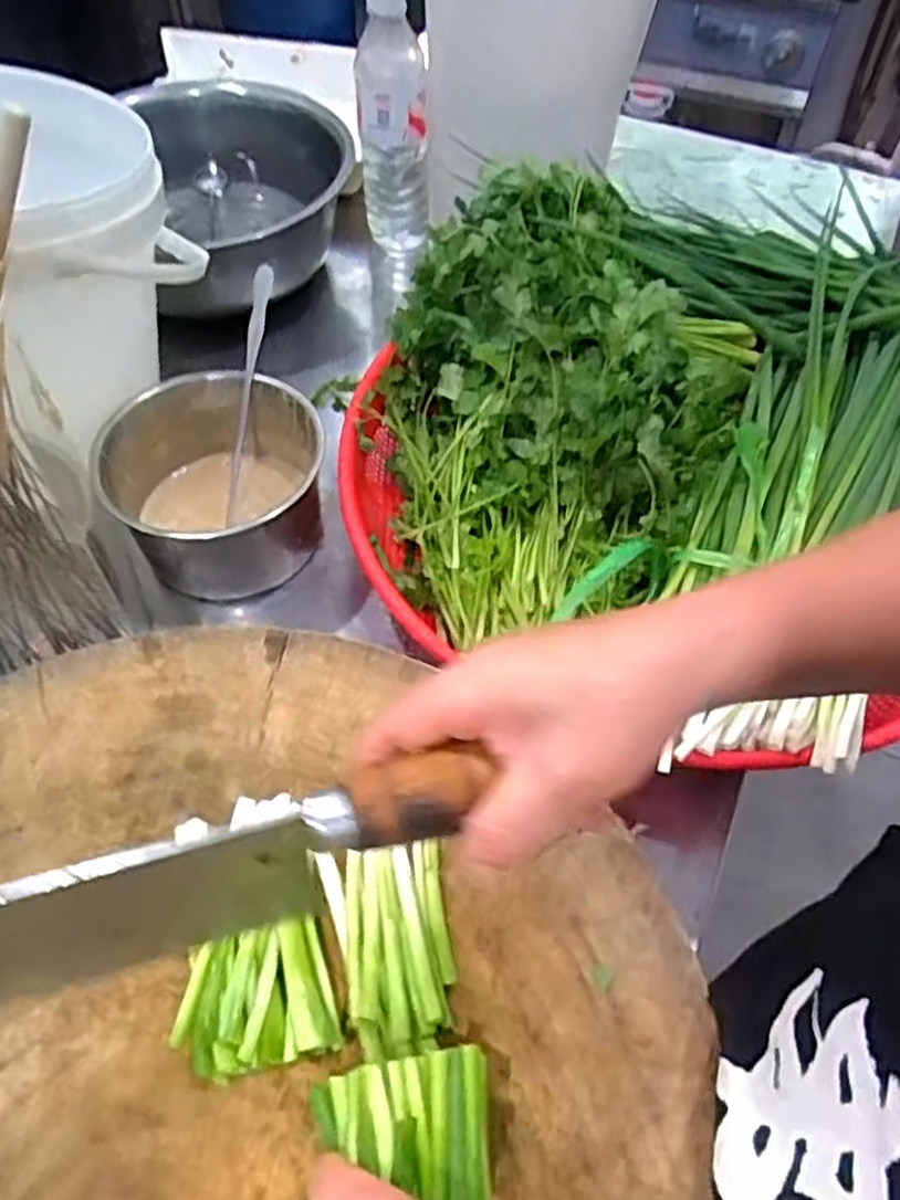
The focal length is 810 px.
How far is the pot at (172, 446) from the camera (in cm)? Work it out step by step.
Endpoints: (92, 486), (319, 486)
True size ≈ 16.4 cm
Apparent size = 319 − 92 = 227 px
Depth = focal length × true size ÷ apparent size = 810 × 16.4 ÷ 227 = 58.5 cm
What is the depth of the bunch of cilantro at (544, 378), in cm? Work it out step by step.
Endpoints: (532, 165), (532, 626)
True size ≈ 32.7 cm
Apparent size = 626 − 165 = 461 px
Depth = focal length × true size ÷ apparent size = 810 × 32.7 ÷ 461 = 57.5 cm
